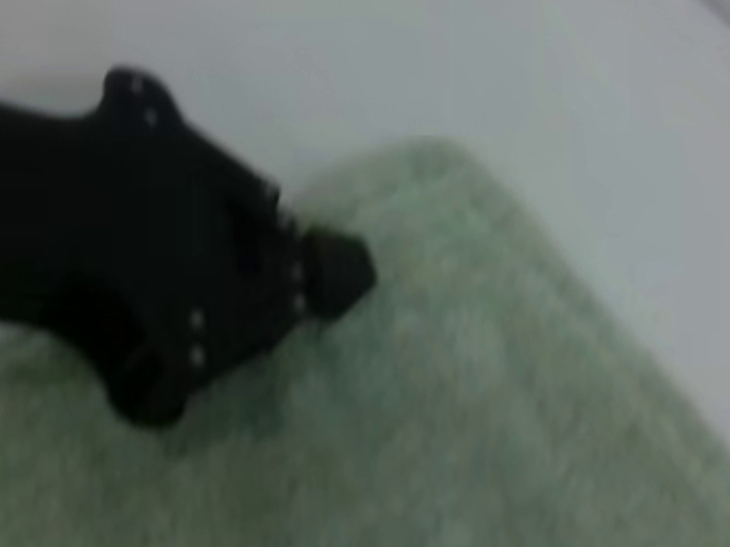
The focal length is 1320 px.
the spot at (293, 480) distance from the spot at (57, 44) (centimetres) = 15.9
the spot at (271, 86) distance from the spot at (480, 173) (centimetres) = 6.9
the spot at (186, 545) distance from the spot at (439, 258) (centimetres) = 10.8
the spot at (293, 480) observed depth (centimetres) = 32.1
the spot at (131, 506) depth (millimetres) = 311
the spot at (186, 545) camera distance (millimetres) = 308
